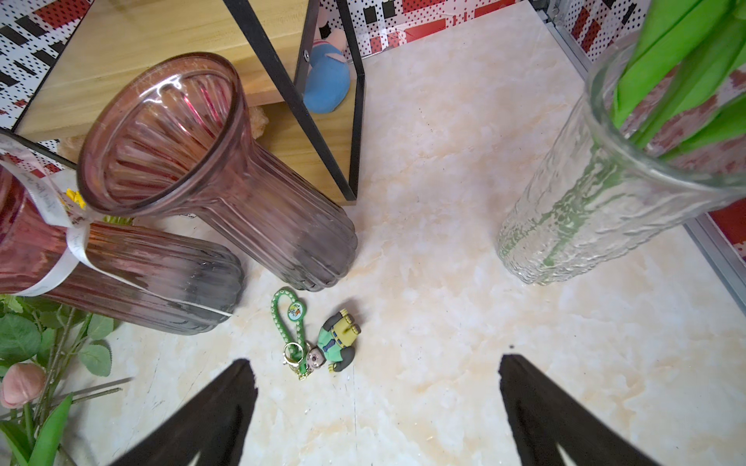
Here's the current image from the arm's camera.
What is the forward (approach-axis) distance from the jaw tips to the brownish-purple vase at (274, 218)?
approximately 0.112 metres
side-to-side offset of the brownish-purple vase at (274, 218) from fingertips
0.076 metres to the left
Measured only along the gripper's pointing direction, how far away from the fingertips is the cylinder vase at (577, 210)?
approximately 0.073 metres
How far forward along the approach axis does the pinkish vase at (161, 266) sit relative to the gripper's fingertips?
approximately 0.137 metres
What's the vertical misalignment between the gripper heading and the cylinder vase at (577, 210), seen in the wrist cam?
0.031 metres up
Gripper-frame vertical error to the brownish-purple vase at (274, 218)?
0.009 metres up
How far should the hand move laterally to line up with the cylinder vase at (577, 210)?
0.112 metres to the right
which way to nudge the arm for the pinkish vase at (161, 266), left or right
left
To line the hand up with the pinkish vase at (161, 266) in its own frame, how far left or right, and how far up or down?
0.200 metres to the left, 0.049 metres down
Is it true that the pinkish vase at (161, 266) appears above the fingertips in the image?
yes
